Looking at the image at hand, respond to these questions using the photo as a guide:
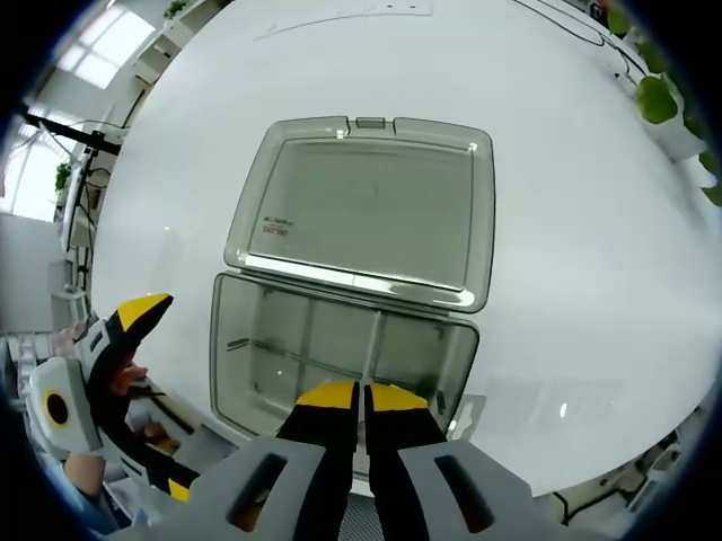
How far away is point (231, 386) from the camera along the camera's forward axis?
6.10 inches

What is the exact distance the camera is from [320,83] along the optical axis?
0.18 metres

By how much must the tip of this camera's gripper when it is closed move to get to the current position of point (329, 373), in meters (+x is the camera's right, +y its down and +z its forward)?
(-0.028, 0.011, 0.040)

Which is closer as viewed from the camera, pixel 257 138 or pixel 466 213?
pixel 466 213

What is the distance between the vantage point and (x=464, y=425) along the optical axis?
10.5 cm

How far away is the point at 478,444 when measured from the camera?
0.458 ft

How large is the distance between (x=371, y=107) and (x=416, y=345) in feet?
0.64

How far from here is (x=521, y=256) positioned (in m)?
0.14

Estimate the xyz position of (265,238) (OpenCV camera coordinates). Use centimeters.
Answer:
(-6.4, -2.5, 14.9)

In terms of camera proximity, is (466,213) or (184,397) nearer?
(466,213)

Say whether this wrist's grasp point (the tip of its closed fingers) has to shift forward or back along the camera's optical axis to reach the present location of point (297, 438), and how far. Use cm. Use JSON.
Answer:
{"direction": "back", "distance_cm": 6.3}

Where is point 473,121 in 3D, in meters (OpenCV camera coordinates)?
(0.092, -0.127, 0.150)

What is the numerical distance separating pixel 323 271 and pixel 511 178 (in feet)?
0.50

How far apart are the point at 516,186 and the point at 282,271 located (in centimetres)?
17.5

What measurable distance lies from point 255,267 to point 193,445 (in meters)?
0.24

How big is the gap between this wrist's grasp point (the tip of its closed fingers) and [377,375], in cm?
3.4

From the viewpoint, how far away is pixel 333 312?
0.17m

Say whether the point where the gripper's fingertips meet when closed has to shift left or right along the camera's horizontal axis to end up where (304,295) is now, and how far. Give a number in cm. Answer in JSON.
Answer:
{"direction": "left", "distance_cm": 4.6}

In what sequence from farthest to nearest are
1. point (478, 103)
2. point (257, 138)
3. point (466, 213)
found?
point (257, 138), point (478, 103), point (466, 213)

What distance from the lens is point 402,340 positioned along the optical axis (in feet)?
0.51

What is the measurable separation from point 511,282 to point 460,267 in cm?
5.4

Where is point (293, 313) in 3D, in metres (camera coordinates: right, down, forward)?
(-0.051, 0.029, 0.173)

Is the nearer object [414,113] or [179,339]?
[414,113]

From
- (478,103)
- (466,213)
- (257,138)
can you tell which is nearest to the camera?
(466,213)

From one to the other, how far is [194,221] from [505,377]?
0.32m

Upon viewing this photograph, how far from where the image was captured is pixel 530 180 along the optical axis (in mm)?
140

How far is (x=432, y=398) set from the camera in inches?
5.81
